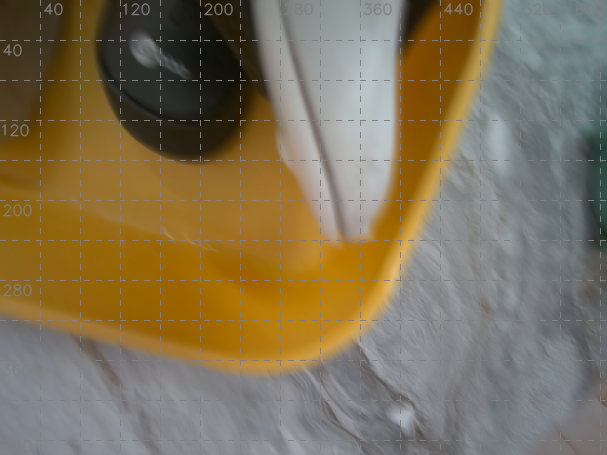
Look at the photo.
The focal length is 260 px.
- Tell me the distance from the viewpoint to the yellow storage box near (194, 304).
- About 10.5 centimeters.
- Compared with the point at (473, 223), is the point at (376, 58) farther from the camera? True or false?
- false
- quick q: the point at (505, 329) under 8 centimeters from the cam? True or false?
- false
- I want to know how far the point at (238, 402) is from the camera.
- The camera is 16.7 centimeters from the point at (238, 402).
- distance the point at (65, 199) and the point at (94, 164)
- About 2.2 centimeters, straight-line.
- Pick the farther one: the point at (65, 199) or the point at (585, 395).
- The point at (585, 395) is further.
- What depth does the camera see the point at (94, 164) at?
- It's roughly 13.4 centimeters from the lens.
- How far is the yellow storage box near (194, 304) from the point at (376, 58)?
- 10.1 centimeters
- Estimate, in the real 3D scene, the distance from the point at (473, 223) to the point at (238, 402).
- Roughly 18.4 centimeters.
